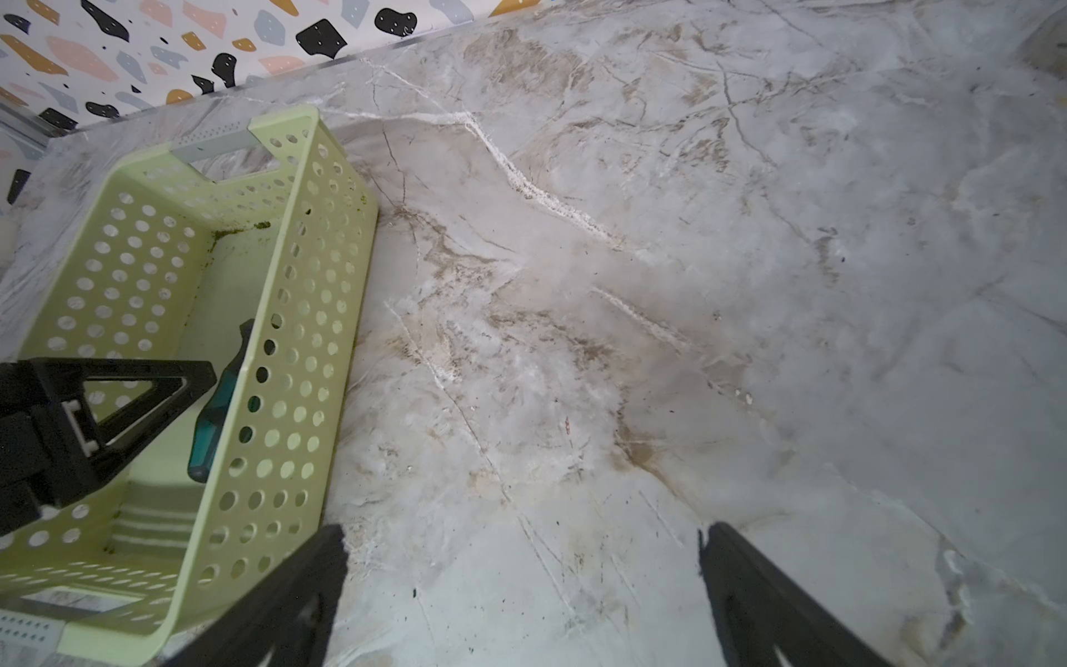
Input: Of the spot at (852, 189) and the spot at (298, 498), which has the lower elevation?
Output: The spot at (852, 189)
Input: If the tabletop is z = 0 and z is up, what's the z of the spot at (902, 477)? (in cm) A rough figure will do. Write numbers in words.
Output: Zero centimetres
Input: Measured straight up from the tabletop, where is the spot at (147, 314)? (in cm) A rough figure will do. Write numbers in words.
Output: Three centimetres
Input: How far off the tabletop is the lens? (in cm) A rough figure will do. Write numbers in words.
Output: Twenty-two centimetres
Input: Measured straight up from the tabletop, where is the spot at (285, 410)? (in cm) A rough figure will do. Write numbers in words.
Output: Five centimetres
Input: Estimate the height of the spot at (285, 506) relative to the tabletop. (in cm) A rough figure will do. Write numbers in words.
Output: Four centimetres
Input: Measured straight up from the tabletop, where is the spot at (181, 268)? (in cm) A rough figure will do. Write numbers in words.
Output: Two centimetres
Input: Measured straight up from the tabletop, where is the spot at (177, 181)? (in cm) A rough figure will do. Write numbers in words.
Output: Six centimetres
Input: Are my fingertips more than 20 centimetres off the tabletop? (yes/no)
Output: No
